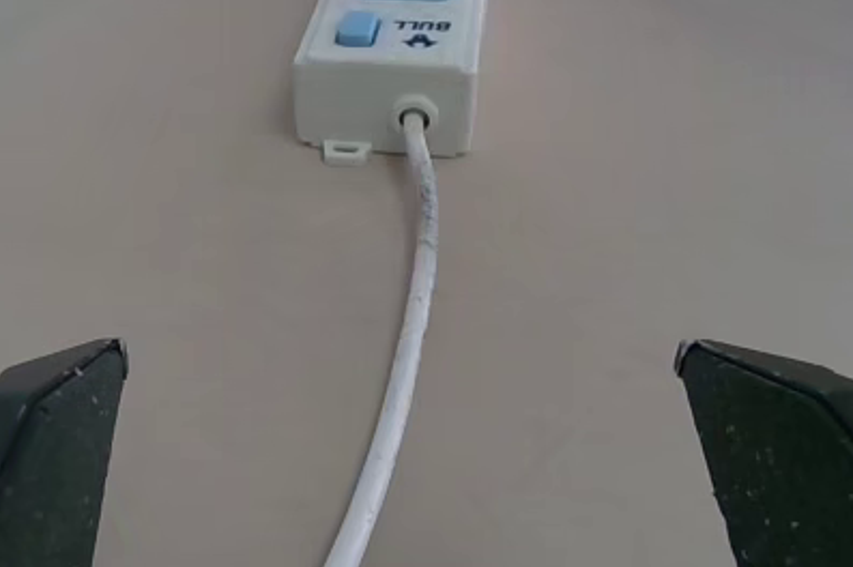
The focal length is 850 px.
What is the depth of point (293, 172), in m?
0.26
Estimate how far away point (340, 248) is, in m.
0.23
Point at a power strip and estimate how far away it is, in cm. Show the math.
Pixel: (392, 41)
Endpoints: (317, 8), (482, 25)
Size in pixels = √((482 − 317)² + (25 − 8)²) = 166 px
Actual size ≈ 5.2 cm
Distance from the camera = focal length × actual size / size in pixels = 850 × 5.2 / 166 = 26.6 cm
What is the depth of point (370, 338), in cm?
20.7
